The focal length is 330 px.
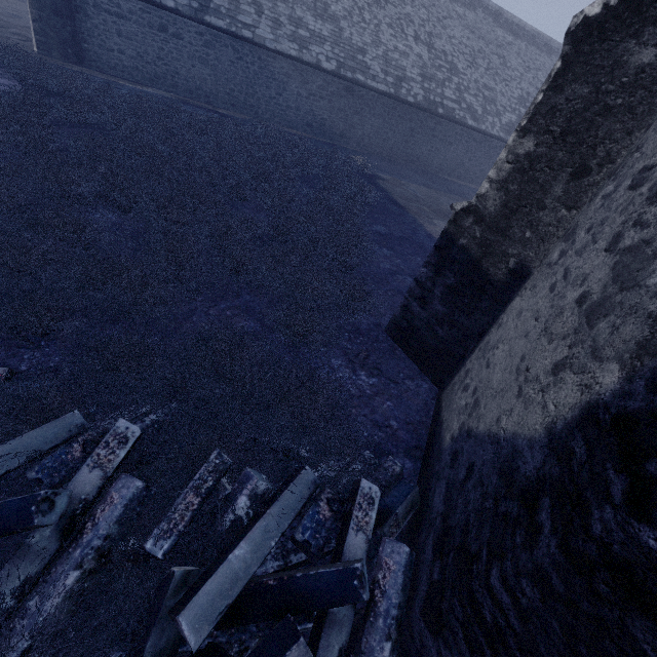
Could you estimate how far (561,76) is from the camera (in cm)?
315

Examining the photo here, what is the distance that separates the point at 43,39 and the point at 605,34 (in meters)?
18.4

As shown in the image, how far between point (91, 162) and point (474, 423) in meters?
7.70

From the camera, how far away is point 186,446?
2.72 m

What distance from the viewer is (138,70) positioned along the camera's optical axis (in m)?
14.0

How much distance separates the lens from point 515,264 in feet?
12.3

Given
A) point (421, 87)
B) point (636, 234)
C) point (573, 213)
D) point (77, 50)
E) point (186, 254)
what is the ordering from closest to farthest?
1. point (636, 234)
2. point (573, 213)
3. point (186, 254)
4. point (77, 50)
5. point (421, 87)

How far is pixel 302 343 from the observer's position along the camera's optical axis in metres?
4.70

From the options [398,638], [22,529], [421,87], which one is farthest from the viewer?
[421,87]

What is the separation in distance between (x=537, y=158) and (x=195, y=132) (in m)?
9.46

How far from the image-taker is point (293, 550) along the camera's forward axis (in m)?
2.56

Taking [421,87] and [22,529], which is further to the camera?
[421,87]

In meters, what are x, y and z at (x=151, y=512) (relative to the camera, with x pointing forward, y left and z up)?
(2.37, 1.28, -1.33)

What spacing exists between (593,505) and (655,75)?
11.4ft

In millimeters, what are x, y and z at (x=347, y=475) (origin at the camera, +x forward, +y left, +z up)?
(3139, -181, -1407)

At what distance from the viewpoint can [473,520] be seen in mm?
2096

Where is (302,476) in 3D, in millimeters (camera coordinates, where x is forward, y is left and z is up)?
(2803, 223, -1266)

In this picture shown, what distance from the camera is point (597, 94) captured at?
297cm

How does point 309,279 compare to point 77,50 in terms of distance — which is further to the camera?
point 77,50

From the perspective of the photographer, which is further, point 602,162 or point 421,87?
point 421,87

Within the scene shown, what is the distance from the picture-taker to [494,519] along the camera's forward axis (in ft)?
6.22

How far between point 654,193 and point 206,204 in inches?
242

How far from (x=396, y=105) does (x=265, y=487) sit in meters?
20.3
